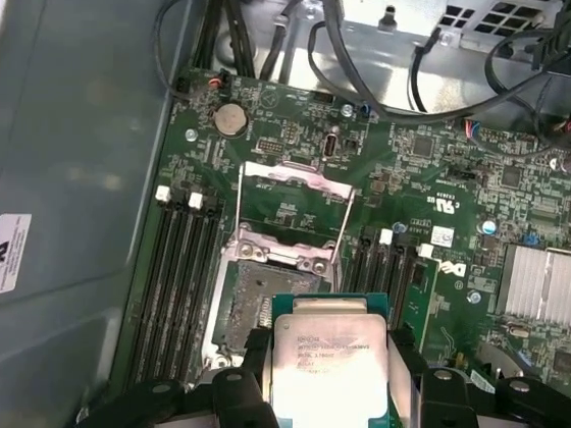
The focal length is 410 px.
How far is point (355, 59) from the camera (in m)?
0.276
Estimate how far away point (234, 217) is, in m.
0.256
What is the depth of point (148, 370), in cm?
24.9
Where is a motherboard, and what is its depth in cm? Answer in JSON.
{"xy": [287, 191], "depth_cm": 25.6}
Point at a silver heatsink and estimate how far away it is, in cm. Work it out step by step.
Position in the image: (543, 282)
Edge pixels: (536, 319), (549, 252)
Size in pixels = sqrt((549 - 536)**2 + (319 - 252)**2) = 68 px
Real size ~ 4.1 cm
Distance from the camera = focal length * real size / size in pixels = 410 * 4.1 / 68 = 24.7 cm
